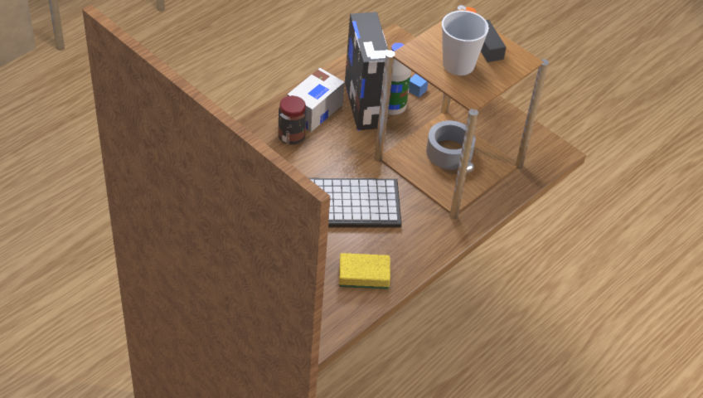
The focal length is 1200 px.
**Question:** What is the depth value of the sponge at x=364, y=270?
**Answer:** It's about 7.8 feet away.

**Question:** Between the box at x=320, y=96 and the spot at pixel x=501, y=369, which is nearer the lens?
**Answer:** The box at x=320, y=96 is closer to the camera.

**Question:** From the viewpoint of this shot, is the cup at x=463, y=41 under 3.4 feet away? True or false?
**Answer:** false

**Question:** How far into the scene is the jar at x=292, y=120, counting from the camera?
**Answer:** The camera is 8.5 feet from the jar at x=292, y=120.

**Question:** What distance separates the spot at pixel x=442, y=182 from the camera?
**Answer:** Approximately 8.5 feet.

